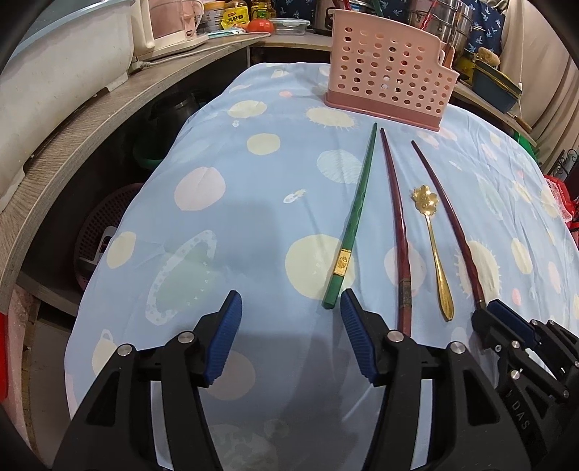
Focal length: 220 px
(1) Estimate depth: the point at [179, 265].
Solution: 135 mm.
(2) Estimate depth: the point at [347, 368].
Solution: 105 mm.
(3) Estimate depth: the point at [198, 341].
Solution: 72 mm.
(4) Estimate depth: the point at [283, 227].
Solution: 155 mm.
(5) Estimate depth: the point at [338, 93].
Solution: 253 mm.
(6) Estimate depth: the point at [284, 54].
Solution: 542 mm.
